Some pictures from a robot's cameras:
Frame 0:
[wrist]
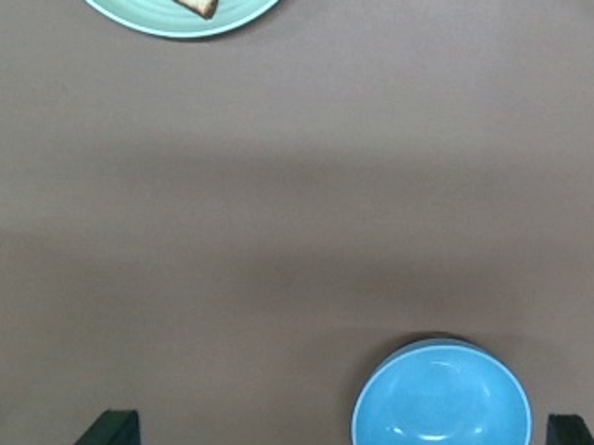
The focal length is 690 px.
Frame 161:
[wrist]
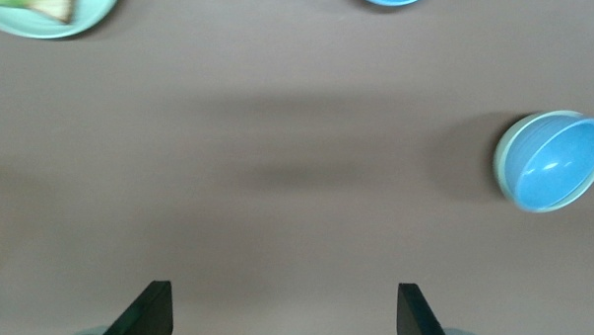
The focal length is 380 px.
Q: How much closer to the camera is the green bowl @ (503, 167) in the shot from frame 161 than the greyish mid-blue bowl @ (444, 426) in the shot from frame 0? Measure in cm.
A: 7.5 centimeters
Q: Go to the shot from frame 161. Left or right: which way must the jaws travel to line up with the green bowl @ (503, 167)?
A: right
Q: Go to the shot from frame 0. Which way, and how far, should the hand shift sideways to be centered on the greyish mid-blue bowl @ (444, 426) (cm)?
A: right: 5.4 centimeters
